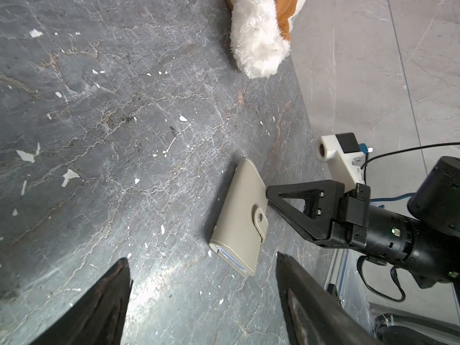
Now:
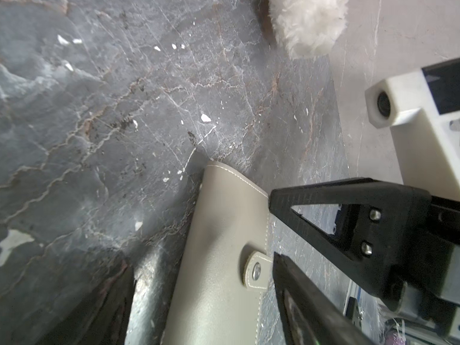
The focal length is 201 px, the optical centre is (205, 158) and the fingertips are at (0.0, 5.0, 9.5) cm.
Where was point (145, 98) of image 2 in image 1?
[141, 104]
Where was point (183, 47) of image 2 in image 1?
[166, 73]
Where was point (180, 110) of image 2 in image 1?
[164, 112]
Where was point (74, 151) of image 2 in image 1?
[100, 132]
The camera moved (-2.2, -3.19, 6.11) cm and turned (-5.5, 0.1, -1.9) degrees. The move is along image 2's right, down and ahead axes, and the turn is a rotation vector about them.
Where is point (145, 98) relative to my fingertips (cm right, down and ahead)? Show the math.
Same point in image 1: (141, 104)
Lens distortion: small, but non-square pixels can throw off triangulation
Depth ≈ 10.9 cm
Right of the camera ≈ -3.3 cm
Down from the camera ≈ -3.0 cm
Offset = (right, down, depth) - fingertips = (-3.3, -3.0, 10.9) - (0.0, 5.0, 9.5) = (-3.3, -8.0, 1.4) cm
Between the fingers? no
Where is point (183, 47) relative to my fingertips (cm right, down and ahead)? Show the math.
Same point in image 1: (166, 73)
Lens distortion: small
Without the rotation = (166, 73) rotated by (5.5, -0.1, 1.9) degrees = (167, 48)
Parallax in x = 167 - 183 = -16 px
Pixels from centre = 167 - 205 = -38 px
Depth = (focal length · move right - pixels from centre · move ahead) / parallax = (201 · (-2.2) - (-38) · 6.11) / (-16) = (-442.2 - (-232.18)) / (-16) = -210.02 / (-16) = 13.1 cm
Right of the camera ≈ -1.4 cm
Down from the camera ≈ -6.7 cm
Offset = (right, down, depth) - fingertips = (-1.4, -6.7, 13.1) - (0.0, 5.0, 9.5) = (-1.4, -11.7, 3.6) cm
Between the fingers? no
